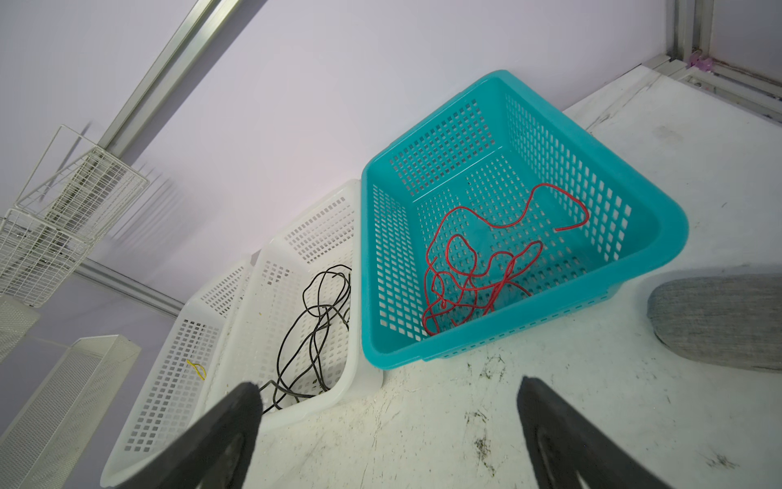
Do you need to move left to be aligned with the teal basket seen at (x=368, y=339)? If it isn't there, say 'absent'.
yes
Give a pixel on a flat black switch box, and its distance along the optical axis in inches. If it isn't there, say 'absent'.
absent
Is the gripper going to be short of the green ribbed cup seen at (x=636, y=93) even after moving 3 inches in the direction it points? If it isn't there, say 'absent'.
absent
